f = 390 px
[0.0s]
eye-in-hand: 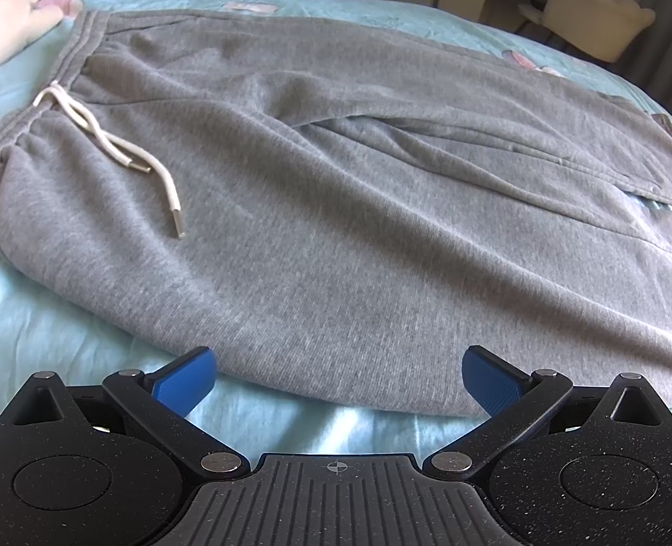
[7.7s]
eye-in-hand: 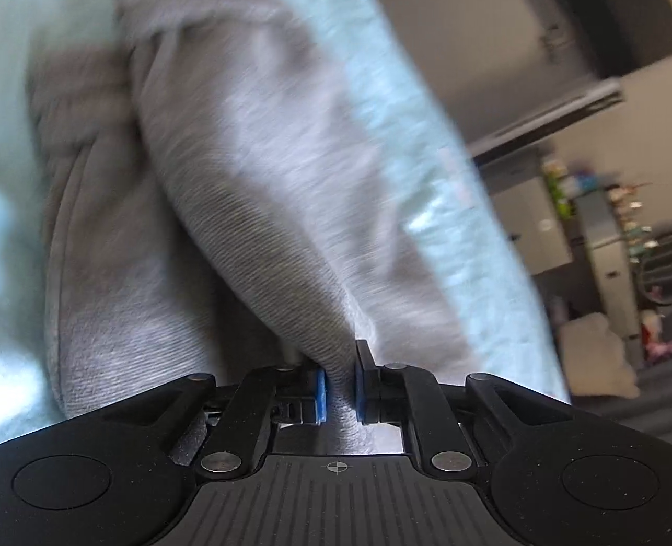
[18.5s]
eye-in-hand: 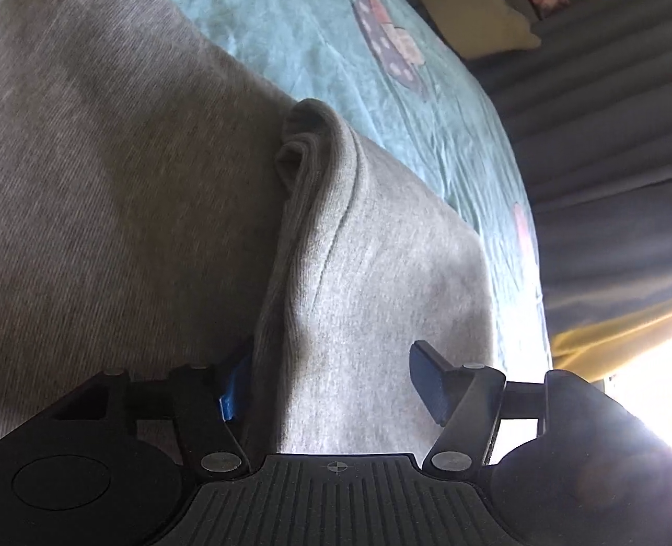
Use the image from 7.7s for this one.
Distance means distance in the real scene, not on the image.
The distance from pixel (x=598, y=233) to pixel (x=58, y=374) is 164.9 cm.
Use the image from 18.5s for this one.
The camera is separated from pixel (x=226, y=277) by 15.5 cm.
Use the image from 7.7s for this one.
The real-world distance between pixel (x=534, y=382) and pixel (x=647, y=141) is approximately 148.4 cm.
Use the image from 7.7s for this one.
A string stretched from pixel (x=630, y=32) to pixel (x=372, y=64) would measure 153.6 cm.
